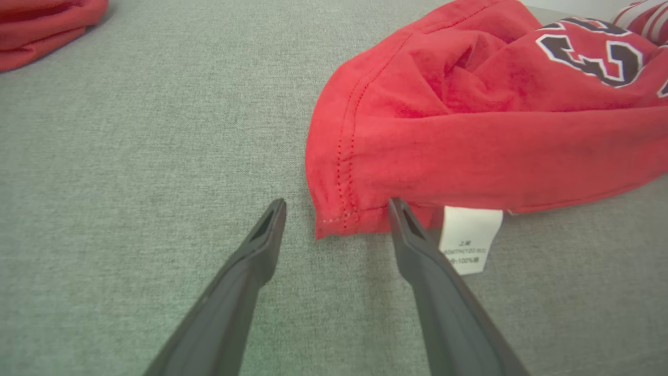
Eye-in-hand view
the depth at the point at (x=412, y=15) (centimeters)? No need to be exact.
24
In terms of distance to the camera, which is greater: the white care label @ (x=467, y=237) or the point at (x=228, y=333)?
white care label @ (x=467, y=237)
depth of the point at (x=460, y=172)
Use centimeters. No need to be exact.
11
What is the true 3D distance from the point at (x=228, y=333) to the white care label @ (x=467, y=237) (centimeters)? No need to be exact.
11
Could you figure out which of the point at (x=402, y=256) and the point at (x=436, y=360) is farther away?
point at (x=402, y=256)
